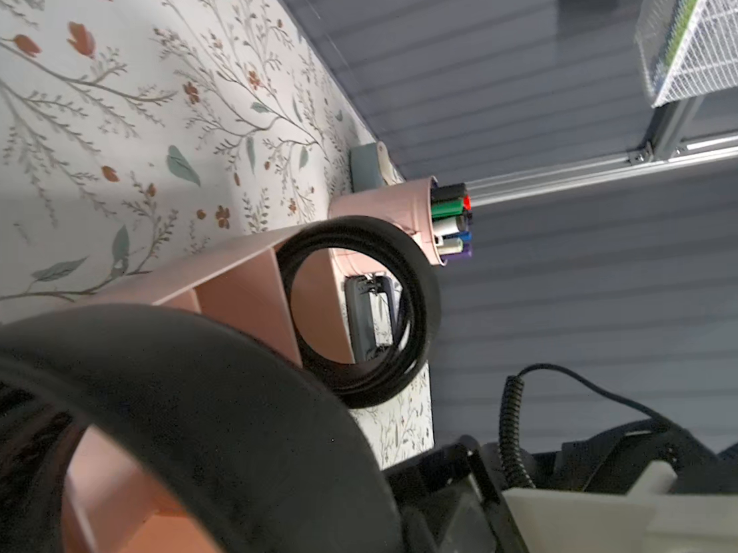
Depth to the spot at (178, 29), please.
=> approx. 30.1 cm
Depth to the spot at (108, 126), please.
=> approx. 24.1 cm
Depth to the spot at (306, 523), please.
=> approx. 5.9 cm
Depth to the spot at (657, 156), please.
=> approx. 79.6 cm
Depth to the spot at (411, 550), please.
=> approx. 8.1 cm
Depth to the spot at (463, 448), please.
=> approx. 19.5 cm
